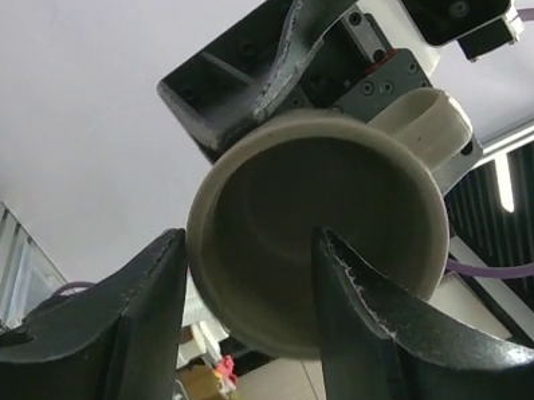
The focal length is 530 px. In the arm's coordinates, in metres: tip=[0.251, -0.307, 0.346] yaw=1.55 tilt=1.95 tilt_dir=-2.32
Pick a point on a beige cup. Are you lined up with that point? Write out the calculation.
Beige cup: pixel (311, 169)
Going straight down, the gripper lands at: (209, 258)
Error right in the image ≈ -0.007 m, after correcting for the viewing angle (in raw pixels, the point is right of the landing spot)
Error up in the image ≈ 0.020 m
Image right, in the arm's axes = (cos(yaw), sin(yaw)) = (cos(1.55), sin(1.55)) = (0.021, 1.000)
Image up, in the arm's axes = (-sin(yaw), cos(yaw)) = (-1.000, 0.021)
Move = error right * image right + error up * image up = -0.007 * (0.021, 1.000) + 0.020 * (-1.000, 0.021) = (-0.020, -0.007) m
Target = tip + move = (0.251, -0.307) + (-0.020, -0.007) = (0.231, -0.314) m
Length of the move = sqrt((-0.020)^2 + (-0.007)^2) = 0.021 m
Lined up (within 0.02 m)? 0.021 >= 0.02, so no
